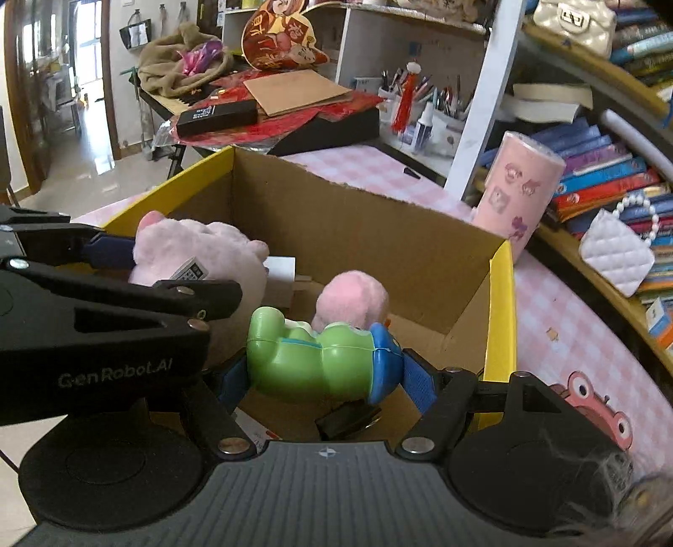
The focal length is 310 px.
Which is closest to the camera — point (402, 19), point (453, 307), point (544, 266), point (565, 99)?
point (453, 307)

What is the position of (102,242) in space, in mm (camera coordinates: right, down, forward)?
(-110, -19, 127)

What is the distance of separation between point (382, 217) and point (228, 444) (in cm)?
19.9

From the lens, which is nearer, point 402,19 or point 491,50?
point 491,50

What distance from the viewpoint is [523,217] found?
1.046ft

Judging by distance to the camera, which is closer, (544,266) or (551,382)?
(551,382)

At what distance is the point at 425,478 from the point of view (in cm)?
4.6

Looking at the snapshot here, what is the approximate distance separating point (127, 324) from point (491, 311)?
18.7cm

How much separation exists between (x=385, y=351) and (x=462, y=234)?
132 millimetres

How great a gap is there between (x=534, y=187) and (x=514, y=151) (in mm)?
48

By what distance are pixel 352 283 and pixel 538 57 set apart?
1.743 feet

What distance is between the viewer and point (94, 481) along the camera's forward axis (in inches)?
1.42

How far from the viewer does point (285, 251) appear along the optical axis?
10.85 inches

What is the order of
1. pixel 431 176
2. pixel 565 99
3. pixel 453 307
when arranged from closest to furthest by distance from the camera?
pixel 453 307 < pixel 565 99 < pixel 431 176

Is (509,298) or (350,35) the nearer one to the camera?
(509,298)

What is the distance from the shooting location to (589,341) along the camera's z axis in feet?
0.981

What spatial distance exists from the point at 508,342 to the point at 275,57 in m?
0.852

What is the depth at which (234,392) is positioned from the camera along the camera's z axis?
0.335 feet

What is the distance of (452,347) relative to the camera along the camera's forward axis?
23.8 centimetres

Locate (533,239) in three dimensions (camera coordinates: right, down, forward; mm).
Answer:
(334, -64, 421)

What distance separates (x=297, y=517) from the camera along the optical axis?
3.9 centimetres

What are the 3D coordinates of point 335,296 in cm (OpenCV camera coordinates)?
(0.6, 1.0, 19.1)

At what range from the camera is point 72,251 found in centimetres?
11.7
